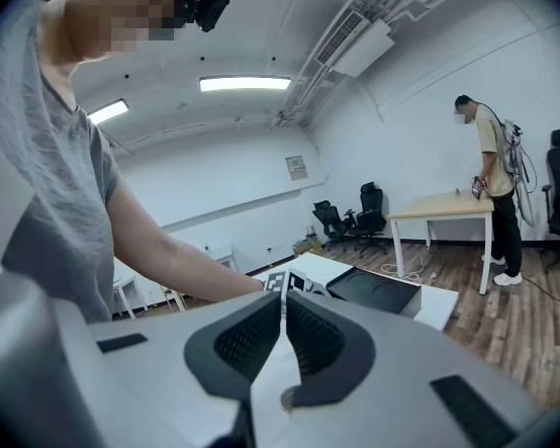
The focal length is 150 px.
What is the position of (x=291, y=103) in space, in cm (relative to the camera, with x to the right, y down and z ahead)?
(23.6, -245.0, 259.4)

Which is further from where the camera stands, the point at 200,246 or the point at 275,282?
the point at 200,246

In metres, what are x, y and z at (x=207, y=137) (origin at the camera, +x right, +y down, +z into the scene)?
(-1.449, -1.718, 2.608)

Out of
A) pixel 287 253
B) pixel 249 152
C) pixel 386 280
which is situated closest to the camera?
pixel 386 280

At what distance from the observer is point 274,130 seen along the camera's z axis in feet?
10.089

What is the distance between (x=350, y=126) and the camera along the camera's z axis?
233.0 cm

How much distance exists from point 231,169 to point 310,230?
2.139 metres

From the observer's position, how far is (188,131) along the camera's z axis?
2338mm

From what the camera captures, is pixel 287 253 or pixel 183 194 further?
pixel 287 253

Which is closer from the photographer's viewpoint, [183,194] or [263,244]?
[183,194]

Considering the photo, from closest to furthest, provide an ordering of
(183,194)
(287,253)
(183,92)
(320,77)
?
(183,92), (320,77), (183,194), (287,253)

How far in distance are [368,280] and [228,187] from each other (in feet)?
9.288

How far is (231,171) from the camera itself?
9.212 ft

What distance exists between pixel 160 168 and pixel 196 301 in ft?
8.305

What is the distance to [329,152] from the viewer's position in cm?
303.3

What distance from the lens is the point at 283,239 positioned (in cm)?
324.8

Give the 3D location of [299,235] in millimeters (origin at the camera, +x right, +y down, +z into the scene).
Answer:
(440, 250, 3384)

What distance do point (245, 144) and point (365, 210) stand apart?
8.755 ft

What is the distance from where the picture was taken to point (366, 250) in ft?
8.104

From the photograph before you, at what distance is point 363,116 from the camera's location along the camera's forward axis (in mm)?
2029

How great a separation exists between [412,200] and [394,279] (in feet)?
7.447

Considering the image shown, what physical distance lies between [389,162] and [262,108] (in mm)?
2534

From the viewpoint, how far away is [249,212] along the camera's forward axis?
298.2 centimetres
